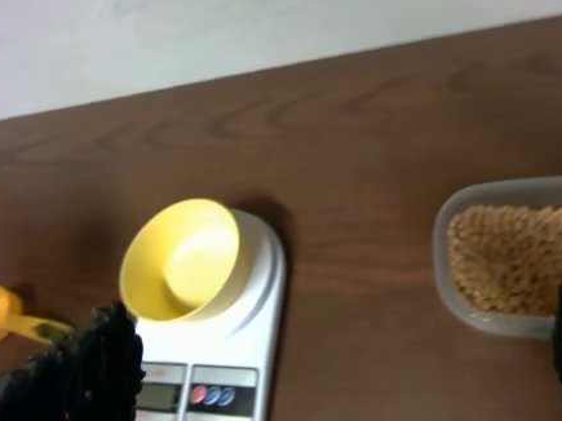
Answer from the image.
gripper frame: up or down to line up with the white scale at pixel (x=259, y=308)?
down
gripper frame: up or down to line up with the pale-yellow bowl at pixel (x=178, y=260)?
down
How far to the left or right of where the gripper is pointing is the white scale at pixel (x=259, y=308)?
2.8 inches to the left
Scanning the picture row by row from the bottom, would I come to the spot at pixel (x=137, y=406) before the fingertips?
yes
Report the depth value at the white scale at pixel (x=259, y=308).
15.3 inches
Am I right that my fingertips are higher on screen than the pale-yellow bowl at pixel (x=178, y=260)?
no
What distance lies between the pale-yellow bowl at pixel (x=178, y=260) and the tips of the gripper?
14.5 inches
